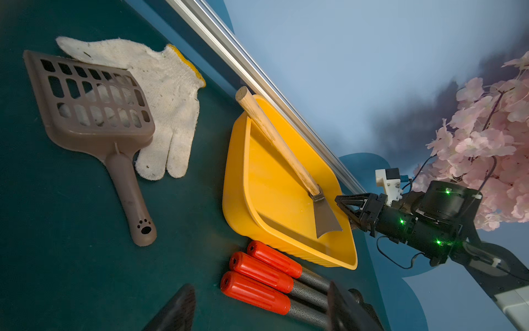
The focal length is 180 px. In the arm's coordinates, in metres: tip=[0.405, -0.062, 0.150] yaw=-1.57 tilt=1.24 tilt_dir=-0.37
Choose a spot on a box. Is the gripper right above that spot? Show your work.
Box: pixel (243, 200)
Going straight down, the gripper lands at: (155, 299)
Error right in the picture ≈ 0.047 m
Error up in the picture ≈ 0.091 m
Picture right, in the arm's axes = (cos(yaw), sin(yaw)) = (cos(-1.57), sin(-1.57)) = (0.001, -1.000)
Picture up, in the arm's axes = (-sin(yaw), cos(yaw)) = (1.000, 0.001)
Move = error right × picture right + error up × picture up = 0.047 × (0.001, -1.000) + 0.091 × (1.000, 0.001) = (0.091, -0.047) m
Goal = tip + move = (0.405, -0.062) + (0.091, -0.047) = (0.496, -0.109) m
Distance to move = √(0.091² + (-0.047)²) = 0.102 m
Lined up (within 0.02 m)? 0.102 ≥ 0.02, so no
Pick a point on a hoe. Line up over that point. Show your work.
Hoe: pixel (275, 137)
Going straight down, the gripper lands at: (155, 299)
Error right in the picture ≈ 0.097 m
Error up in the picture ≈ 0.217 m
Picture right, in the arm's axes = (cos(yaw), sin(yaw)) = (cos(-1.57), sin(-1.57)) = (0.001, -1.000)
Picture up, in the arm's axes = (-sin(yaw), cos(yaw)) = (1.000, 0.001)
Move = error right × picture right + error up × picture up = 0.097 × (0.001, -1.000) + 0.217 × (1.000, 0.001) = (0.217, -0.097) m
Goal = tip + move = (0.405, -0.062) + (0.217, -0.097) = (0.622, -0.159) m
Distance to move = √(0.217² + (-0.097)²) = 0.238 m
Already lined up (within 0.02 m)? 0.238 ≥ 0.02, so no
